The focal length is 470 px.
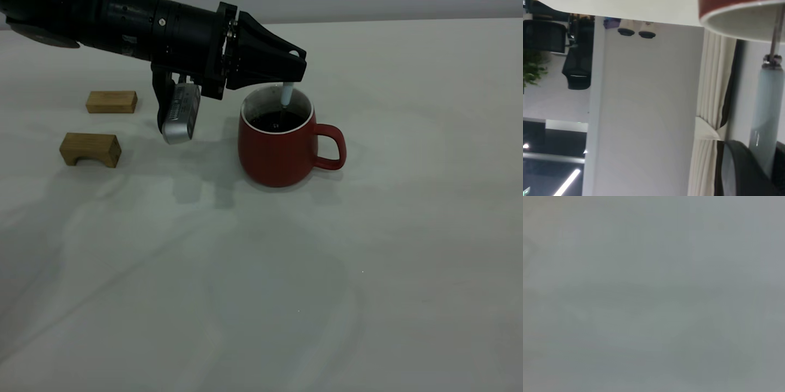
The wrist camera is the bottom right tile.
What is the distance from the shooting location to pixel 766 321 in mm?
542

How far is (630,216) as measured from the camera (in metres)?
0.62

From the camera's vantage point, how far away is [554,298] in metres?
0.55

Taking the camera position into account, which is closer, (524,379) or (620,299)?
(524,379)

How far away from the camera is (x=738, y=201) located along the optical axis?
2.095ft

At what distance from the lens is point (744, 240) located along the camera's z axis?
60.4 centimetres

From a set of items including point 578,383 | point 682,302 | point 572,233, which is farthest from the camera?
point 572,233

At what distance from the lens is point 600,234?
1.990ft

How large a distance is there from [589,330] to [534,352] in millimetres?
66

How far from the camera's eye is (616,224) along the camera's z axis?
61.6 cm

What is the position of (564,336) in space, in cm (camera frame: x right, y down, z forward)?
(-10.1, 4.8, 52.7)

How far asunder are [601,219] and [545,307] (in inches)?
5.75

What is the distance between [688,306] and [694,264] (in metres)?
0.06

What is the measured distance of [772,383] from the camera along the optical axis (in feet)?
1.64

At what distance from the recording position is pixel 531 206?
2.063 ft

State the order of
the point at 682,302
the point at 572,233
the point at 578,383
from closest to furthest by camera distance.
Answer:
1. the point at 578,383
2. the point at 682,302
3. the point at 572,233

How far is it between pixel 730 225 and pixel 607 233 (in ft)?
0.52

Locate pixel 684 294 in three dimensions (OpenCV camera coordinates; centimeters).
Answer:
(3.7, 0.1, 56.0)

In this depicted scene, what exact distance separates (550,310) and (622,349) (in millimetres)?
98

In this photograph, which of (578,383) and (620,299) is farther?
(620,299)

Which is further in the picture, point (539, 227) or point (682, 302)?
point (539, 227)

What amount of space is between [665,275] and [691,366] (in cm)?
12.4

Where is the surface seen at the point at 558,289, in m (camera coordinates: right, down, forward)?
(-0.114, -0.006, 0.561)
